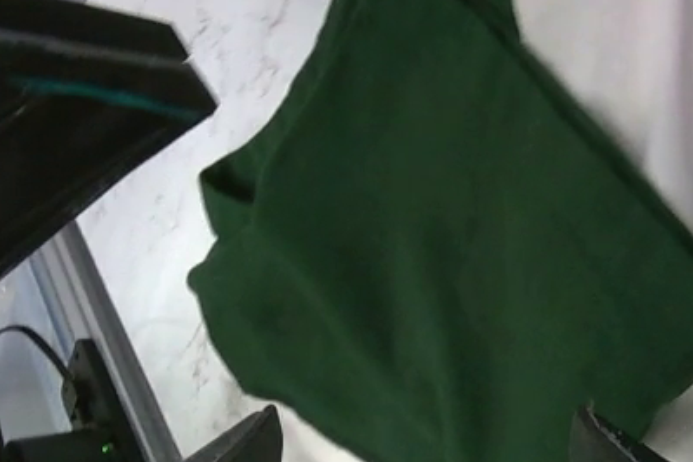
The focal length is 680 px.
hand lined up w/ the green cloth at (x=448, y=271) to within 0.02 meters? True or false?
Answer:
False.
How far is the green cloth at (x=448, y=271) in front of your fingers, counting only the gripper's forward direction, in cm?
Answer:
8.6 centimeters.
